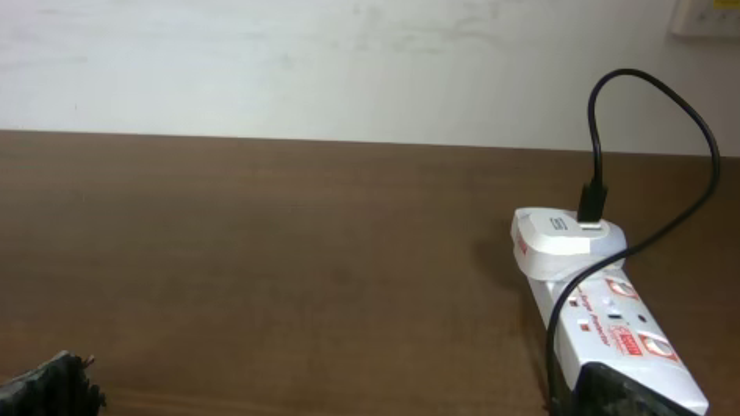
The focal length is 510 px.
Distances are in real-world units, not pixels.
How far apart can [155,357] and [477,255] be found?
0.26 meters

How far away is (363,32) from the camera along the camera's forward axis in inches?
22.29

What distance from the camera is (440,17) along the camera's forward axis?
55.9 centimetres

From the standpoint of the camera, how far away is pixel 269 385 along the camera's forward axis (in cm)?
30.5

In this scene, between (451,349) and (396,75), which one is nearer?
(451,349)

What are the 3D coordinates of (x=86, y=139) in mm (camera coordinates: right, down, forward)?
(-352, -84, 604)

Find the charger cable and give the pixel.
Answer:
[593, 202]

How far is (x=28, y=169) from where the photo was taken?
53.2 centimetres

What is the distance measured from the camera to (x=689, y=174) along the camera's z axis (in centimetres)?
59.6

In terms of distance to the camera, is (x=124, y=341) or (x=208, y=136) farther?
(x=208, y=136)

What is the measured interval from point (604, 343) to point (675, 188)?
326 millimetres

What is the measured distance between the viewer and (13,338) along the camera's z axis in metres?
0.32

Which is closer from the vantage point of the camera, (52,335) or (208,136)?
(52,335)

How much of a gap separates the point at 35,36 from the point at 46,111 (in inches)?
3.70

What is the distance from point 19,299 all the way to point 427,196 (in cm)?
36.7

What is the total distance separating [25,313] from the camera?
1.128 feet

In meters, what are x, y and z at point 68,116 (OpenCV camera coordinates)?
(-0.383, -0.116, 0.614)

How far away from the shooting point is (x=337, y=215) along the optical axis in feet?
1.58
